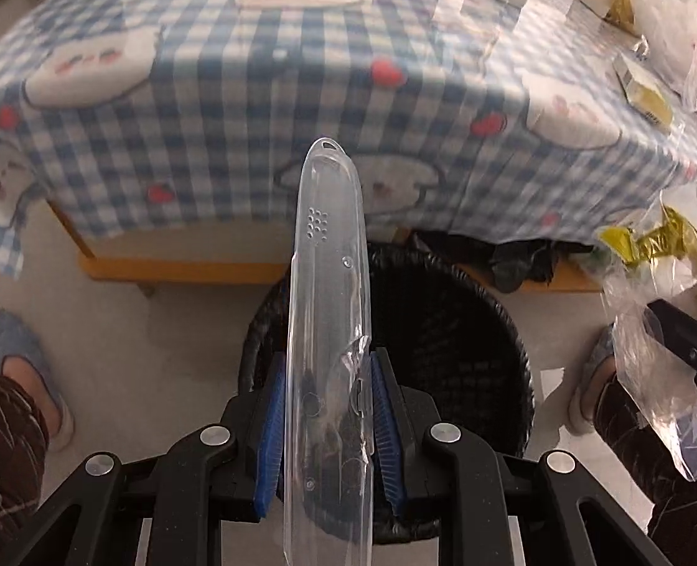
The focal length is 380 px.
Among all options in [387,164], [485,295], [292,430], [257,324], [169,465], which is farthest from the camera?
[485,295]

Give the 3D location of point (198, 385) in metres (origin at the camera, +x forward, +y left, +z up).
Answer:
(0.535, 0.225, -0.158)

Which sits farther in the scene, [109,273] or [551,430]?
[551,430]

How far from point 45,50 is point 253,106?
178 mm

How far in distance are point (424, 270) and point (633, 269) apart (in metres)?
0.240

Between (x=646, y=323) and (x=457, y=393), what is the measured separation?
1.077ft

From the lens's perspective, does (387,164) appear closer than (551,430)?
Yes

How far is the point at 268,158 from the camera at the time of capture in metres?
0.253

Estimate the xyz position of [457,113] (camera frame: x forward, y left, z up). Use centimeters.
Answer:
(22.4, -7.2, 10.9)

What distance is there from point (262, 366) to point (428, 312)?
0.675ft

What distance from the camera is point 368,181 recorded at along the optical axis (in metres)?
0.282

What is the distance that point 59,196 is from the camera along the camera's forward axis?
242 mm

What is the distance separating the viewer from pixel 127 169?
23.9 centimetres

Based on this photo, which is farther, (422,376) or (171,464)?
(422,376)

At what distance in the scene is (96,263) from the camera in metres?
0.414

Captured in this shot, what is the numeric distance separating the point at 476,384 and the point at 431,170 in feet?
0.860

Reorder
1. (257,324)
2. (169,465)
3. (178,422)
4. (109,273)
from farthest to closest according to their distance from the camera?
(178,422) > (109,273) > (257,324) > (169,465)

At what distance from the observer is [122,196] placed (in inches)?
10.32

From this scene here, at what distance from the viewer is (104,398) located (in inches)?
19.41

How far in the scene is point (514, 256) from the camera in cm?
48.2

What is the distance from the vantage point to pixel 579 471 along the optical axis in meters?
0.061

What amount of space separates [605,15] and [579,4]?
53mm

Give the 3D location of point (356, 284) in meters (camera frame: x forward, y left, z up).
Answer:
(0.133, -0.003, -0.001)
